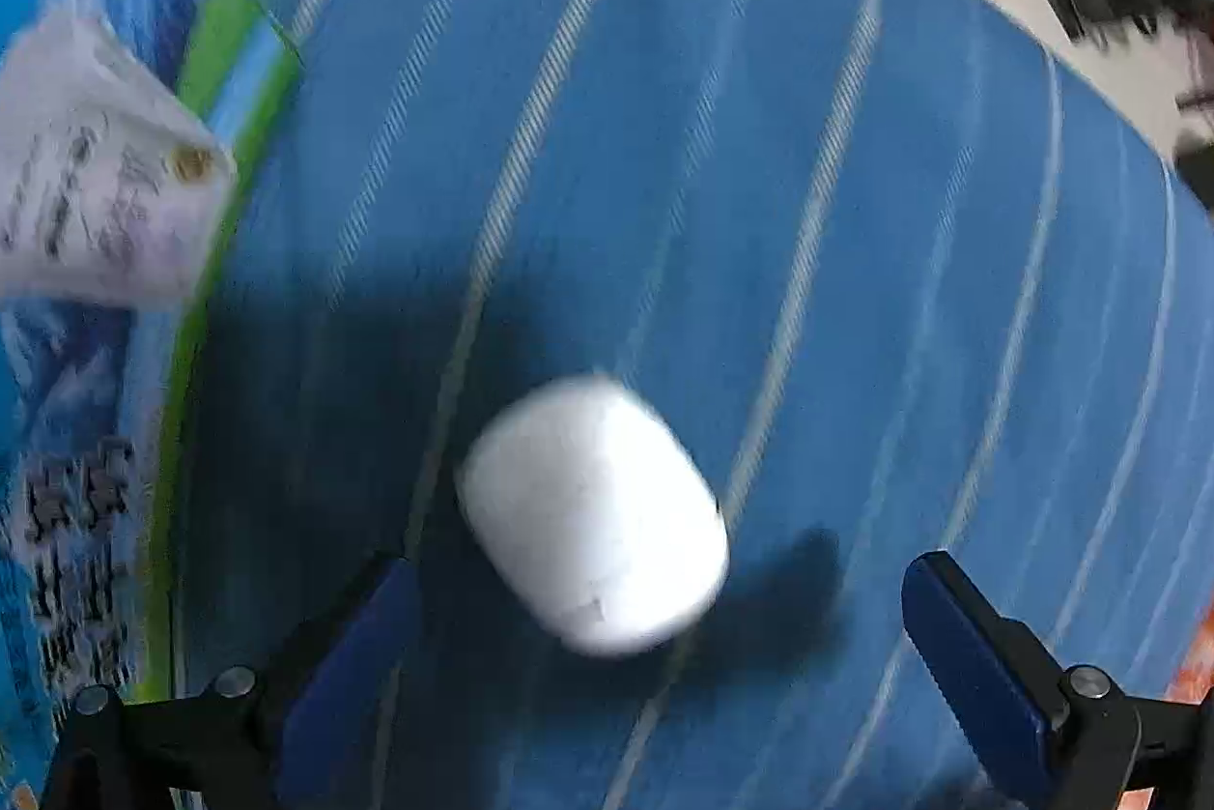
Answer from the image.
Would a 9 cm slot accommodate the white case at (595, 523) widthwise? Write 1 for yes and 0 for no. 1
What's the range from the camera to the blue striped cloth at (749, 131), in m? 0.132
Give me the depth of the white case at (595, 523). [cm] 11.9
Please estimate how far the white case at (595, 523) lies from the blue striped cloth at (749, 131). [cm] 9.7
